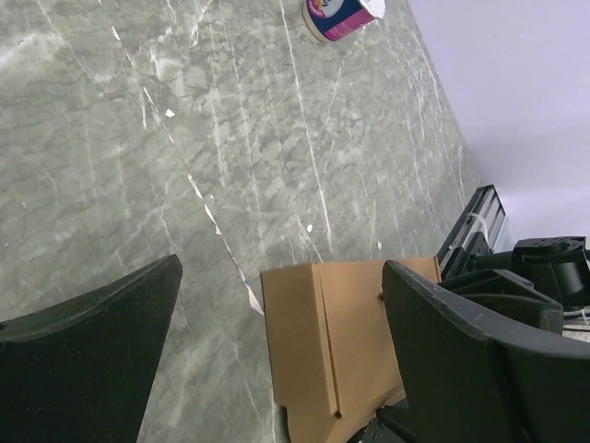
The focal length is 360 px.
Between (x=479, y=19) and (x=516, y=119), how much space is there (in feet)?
0.617

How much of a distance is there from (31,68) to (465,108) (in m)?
0.700

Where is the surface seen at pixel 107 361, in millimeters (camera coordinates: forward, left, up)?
(94, 49, -36)

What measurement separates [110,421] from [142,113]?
184 millimetres

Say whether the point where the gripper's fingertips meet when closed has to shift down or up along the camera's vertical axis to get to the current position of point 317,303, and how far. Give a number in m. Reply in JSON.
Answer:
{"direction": "down", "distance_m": 0.031}

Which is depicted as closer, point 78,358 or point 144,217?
point 78,358

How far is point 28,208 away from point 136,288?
0.342ft

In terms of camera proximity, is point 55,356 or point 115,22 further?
point 115,22

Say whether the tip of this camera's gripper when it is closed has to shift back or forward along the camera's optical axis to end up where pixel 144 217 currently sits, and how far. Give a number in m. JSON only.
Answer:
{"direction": "forward", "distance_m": 0.062}

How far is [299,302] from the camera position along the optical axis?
23.2 centimetres

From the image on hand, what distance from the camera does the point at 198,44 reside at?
0.271m

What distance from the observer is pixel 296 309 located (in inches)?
9.17

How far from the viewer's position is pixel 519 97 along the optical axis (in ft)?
2.092

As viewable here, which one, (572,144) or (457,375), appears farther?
(572,144)

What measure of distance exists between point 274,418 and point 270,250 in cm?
11.6

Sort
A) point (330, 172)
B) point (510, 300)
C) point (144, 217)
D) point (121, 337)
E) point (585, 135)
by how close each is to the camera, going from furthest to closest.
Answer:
point (585, 135)
point (330, 172)
point (144, 217)
point (510, 300)
point (121, 337)

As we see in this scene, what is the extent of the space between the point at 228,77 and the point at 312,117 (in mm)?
98

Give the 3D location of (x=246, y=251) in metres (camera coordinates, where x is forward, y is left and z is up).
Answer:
(0.258, 0.034, -0.020)

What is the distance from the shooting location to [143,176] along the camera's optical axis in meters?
0.216

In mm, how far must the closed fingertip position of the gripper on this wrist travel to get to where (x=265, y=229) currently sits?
128

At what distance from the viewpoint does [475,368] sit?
0.073 m

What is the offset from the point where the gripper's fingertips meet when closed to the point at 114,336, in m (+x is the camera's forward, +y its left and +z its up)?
(-0.052, 0.043, -0.013)

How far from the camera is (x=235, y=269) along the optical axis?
0.812 feet

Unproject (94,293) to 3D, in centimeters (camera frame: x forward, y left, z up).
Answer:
(10.2, 5.7, -2.0)

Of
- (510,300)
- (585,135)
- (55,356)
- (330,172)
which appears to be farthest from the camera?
(585,135)

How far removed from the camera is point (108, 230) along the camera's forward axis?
195 mm

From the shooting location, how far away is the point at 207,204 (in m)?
0.244
